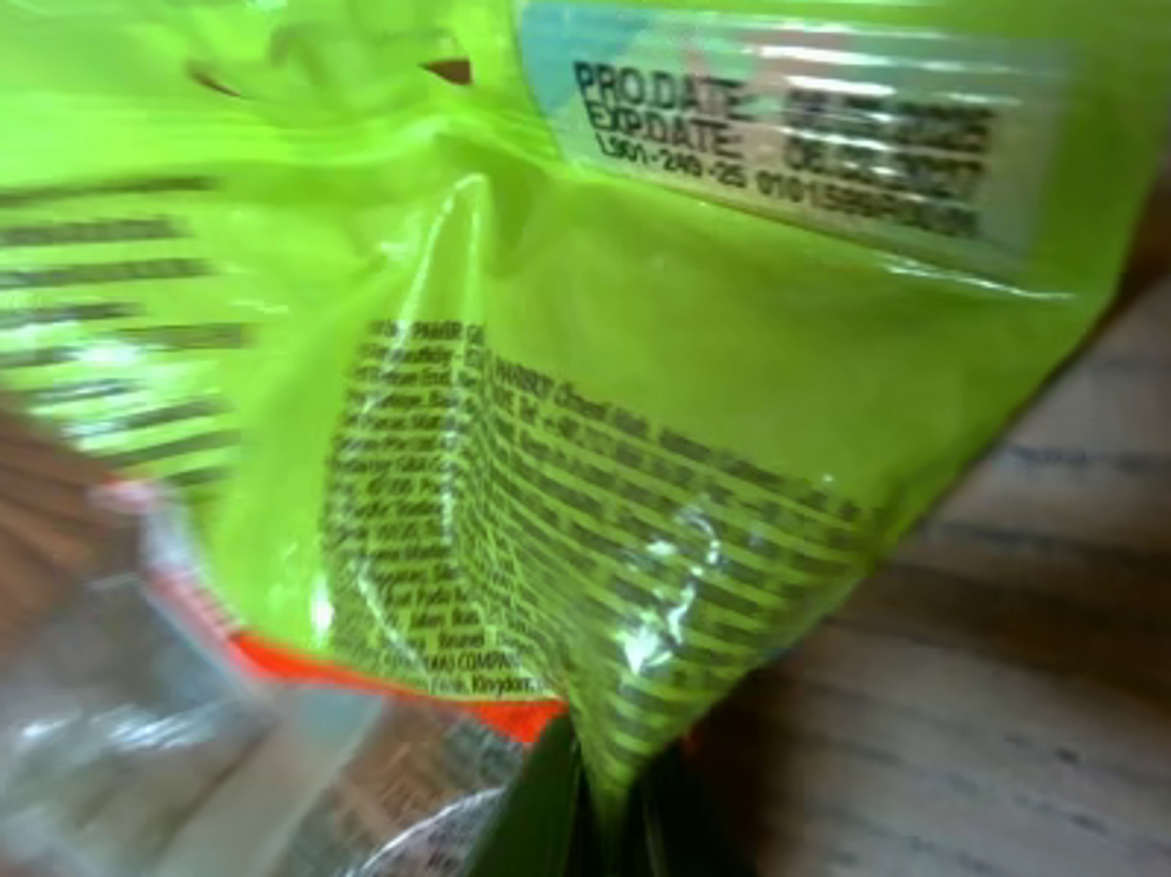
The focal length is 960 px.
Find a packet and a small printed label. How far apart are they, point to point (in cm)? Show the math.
Packet: at (535, 236), depth ≈ 12.9 cm
Small printed label: at (855, 130), depth ≈ 10.6 cm
Offset across the image ≈ 3.8 cm
Depth offset = 12.9 − 10.6 = 2.3 cm
Straight-line distance = √(offset across the image² + depth offset²) = √(3.8² + 2.3²) = 4.4 cm
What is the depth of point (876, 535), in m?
0.109
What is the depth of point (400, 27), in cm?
13.3
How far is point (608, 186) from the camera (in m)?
0.125
